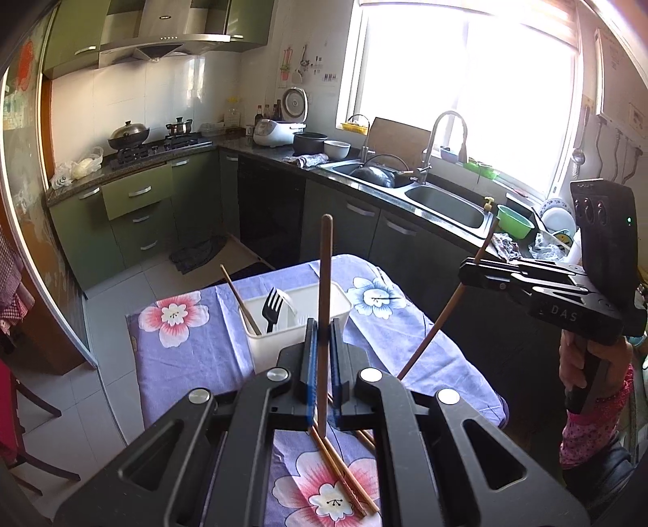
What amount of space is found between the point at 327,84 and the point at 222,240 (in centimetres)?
144.5

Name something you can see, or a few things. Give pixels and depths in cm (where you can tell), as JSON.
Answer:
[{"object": "purple tablecloth", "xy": [195, 357], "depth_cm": 39.2}, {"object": "black fork", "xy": [270, 310], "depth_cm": 32.9}, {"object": "white utensil holder", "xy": [284, 345]}]

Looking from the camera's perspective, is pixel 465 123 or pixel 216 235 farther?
pixel 216 235

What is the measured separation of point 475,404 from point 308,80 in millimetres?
1983

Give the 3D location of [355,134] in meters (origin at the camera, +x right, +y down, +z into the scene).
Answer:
(0.219, -0.848, 1.446)

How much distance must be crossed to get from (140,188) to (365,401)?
5.282 ft

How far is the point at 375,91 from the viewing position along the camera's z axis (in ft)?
4.362

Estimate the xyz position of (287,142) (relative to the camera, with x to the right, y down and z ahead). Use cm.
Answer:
(-21.5, -77.2, 142.7)

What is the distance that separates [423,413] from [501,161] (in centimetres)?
148.4

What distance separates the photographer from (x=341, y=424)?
68 millimetres

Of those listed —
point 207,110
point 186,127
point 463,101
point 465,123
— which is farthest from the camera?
point 207,110

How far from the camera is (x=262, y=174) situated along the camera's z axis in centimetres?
131.2

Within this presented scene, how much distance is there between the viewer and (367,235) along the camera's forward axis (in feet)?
3.306

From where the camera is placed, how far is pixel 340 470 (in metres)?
0.272

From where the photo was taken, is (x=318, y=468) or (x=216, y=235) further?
(x=216, y=235)

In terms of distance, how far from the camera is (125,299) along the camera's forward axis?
1292 millimetres

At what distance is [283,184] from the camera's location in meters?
1.224

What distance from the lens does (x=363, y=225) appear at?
100.1 cm
